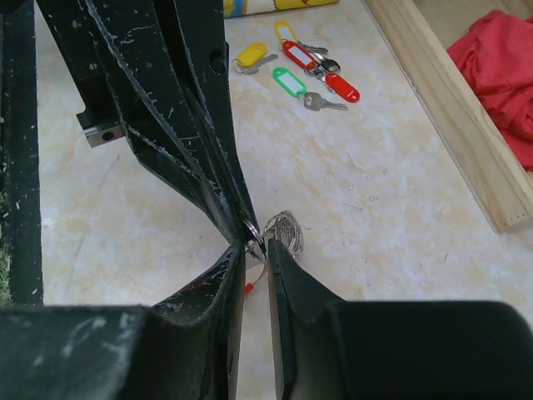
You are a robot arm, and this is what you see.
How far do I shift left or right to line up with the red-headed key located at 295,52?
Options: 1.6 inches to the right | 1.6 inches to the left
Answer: 1.6 inches to the right
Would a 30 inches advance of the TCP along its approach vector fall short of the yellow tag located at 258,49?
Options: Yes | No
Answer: No
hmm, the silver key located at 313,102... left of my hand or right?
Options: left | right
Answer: right
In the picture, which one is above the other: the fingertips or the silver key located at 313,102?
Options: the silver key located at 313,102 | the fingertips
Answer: the silver key located at 313,102
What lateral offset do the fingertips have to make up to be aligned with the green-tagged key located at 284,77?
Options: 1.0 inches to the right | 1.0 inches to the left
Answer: 1.0 inches to the right
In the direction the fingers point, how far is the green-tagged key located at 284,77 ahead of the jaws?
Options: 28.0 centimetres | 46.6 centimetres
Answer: 28.0 centimetres
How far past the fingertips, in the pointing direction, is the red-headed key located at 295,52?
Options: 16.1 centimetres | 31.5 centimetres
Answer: 31.5 centimetres
